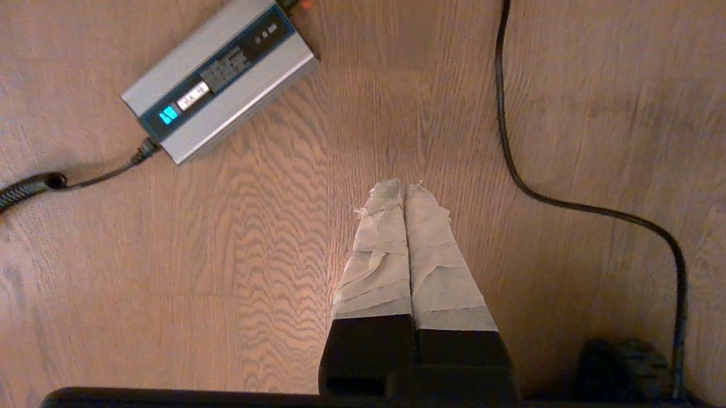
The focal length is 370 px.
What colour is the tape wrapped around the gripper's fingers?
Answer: Off-white or beige
Find the depth of the grey power brick at pixel column 218, row 80. (Unit: mm) Reply in plain English.
Answer: The estimated depth of the grey power brick at pixel column 218, row 80 from the camera is 429 mm.
Determine whether pixel column 502, row 296 is positioned at a distance of less than 900 mm from the camera. Write 1 for yes and 0 for no.
Answer: 1
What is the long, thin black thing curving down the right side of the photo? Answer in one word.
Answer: Cable
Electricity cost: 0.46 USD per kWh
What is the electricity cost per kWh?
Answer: 0.46 USD
Please tell me the depth of pixel column 522, row 334 as seen from the camera. (Unit: mm) Reply in plain English.
Answer: From the viewpoint of this photo, pixel column 522, row 334 is 566 mm away.
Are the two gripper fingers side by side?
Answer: Yes, they are
